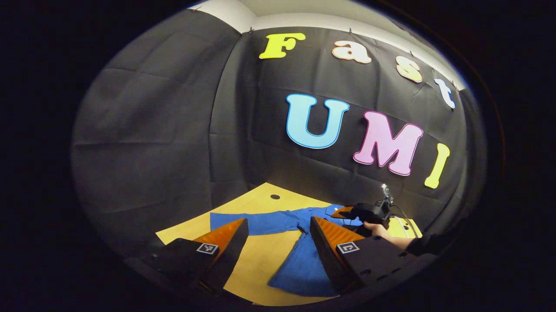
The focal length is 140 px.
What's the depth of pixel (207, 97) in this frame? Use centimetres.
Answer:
I'd say 67.3 centimetres.
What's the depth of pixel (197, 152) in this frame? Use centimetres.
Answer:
I'd say 72.0 centimetres.
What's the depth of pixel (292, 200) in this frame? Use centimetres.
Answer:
I'd say 74.9 centimetres.
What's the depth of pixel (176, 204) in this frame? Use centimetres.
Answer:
I'd say 64.1 centimetres.
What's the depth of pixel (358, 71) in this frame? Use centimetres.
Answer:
I'd say 49.2 centimetres.
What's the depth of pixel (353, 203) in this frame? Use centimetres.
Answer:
I'd say 69.3 centimetres.
